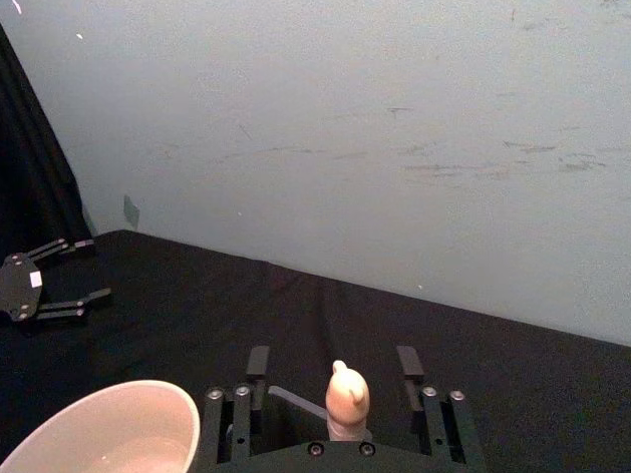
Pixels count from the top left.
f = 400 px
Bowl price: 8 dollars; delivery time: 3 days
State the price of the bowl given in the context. 8 dollars
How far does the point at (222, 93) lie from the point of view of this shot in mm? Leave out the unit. 523
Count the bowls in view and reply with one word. One
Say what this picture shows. A black robot gripper faces a small peach-coloured object beside a pale bowl on black cloth, with another gripper at the left and a scuffed grey wall behind.
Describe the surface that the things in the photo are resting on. They are resting on a surface covered with black cloth.
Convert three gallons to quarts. 12 quarts
